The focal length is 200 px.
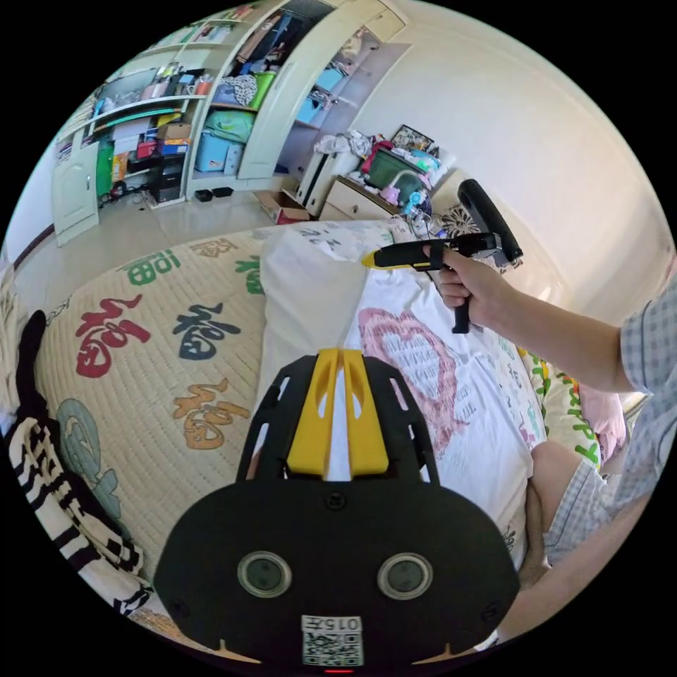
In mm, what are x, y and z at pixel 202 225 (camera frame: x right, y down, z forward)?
(-921, -798, 982)

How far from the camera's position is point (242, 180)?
1.33m

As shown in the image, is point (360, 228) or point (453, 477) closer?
point (453, 477)

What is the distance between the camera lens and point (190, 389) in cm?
16.3

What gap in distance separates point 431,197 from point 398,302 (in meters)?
1.50

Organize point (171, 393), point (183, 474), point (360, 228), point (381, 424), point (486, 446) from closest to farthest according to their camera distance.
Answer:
point (381, 424), point (183, 474), point (171, 393), point (486, 446), point (360, 228)

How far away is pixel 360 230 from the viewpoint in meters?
0.65

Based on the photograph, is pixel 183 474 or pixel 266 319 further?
pixel 266 319

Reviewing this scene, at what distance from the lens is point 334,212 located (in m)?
1.28

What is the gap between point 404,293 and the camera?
48.4cm

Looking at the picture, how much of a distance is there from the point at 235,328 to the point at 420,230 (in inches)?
46.87

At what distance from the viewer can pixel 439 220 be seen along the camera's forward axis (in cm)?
110.3

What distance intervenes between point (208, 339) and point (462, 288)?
302 mm

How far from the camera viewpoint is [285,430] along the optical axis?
0.231 feet

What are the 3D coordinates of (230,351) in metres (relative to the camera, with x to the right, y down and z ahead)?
(-0.127, 0.008, 0.209)

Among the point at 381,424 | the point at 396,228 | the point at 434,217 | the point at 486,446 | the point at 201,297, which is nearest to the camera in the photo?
the point at 381,424

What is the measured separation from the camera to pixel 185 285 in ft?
0.75

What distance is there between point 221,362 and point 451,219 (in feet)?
4.98

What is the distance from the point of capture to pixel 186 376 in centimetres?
16.9

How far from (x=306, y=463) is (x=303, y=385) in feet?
0.13

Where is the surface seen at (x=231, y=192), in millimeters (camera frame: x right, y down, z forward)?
(-971, -1362, 1284)

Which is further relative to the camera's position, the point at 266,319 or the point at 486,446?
the point at 486,446

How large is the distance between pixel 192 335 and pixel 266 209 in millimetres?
1630
